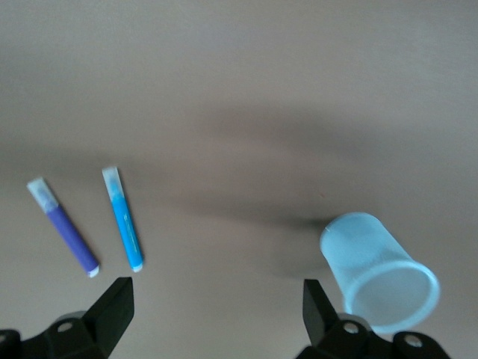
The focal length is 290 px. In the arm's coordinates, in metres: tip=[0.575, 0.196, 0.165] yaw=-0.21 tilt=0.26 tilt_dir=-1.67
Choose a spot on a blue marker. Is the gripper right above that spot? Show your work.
Blue marker: at (122, 218)
Going straight down, the gripper lands at: (224, 177)
Offset right in the picture ≈ -0.117 m
Offset up in the picture ≈ -0.044 m
Picture right, in the arm's axes = (cos(yaw), sin(yaw)) = (cos(-0.21), sin(-0.21)) = (0.978, -0.208)
Picture up, in the arm's axes = (-sin(yaw), cos(yaw)) = (0.208, 0.978)
Move = offset right * picture right + offset up * picture up = -0.117 * (0.978, -0.208) + (-0.044) * (0.208, 0.978) = (-0.124, -0.019) m
New position = tip + move = (0.575, 0.196) + (-0.124, -0.019) = (0.451, 0.177) m
Distance to move = sqrt((-0.124)^2 + (-0.019)^2) = 0.125 m
Lined up (within 0.02 m)? 0.125 >= 0.02, so no
